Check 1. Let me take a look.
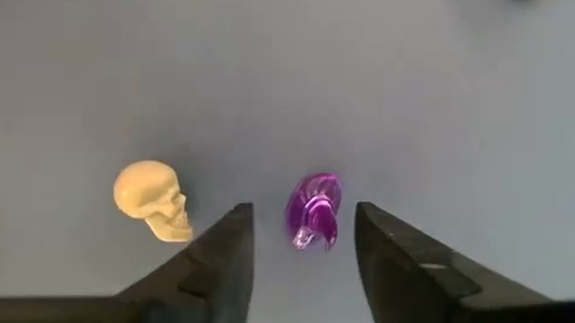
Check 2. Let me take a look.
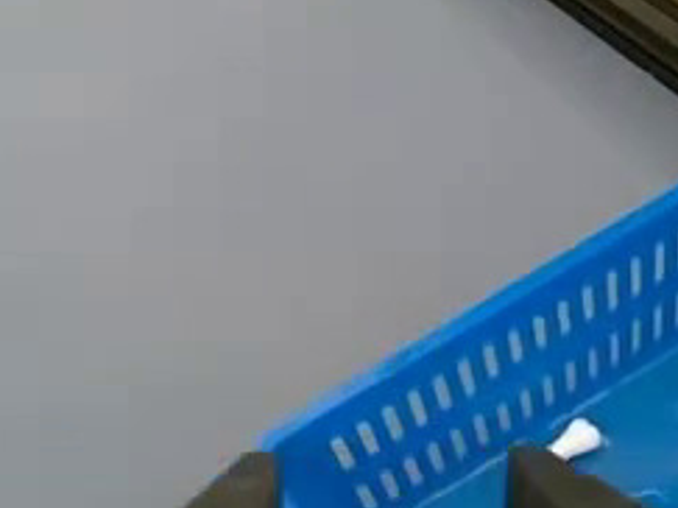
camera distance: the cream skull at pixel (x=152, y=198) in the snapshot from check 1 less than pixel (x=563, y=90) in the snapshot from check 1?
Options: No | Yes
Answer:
Yes
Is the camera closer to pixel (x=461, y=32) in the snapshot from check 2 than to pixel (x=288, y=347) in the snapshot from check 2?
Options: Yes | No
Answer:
No
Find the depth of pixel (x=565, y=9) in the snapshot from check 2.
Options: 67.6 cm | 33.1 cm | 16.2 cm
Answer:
33.1 cm
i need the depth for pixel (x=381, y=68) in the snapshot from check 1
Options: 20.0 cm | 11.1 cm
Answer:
11.1 cm
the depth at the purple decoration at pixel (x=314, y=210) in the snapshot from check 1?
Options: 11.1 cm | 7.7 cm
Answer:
11.1 cm
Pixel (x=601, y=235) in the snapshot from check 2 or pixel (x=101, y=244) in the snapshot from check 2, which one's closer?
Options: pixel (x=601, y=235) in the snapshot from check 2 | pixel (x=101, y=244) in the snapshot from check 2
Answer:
pixel (x=601, y=235) in the snapshot from check 2
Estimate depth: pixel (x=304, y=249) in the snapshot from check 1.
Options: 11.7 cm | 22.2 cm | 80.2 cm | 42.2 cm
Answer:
11.7 cm
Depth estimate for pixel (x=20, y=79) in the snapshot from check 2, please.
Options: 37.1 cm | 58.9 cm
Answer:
37.1 cm
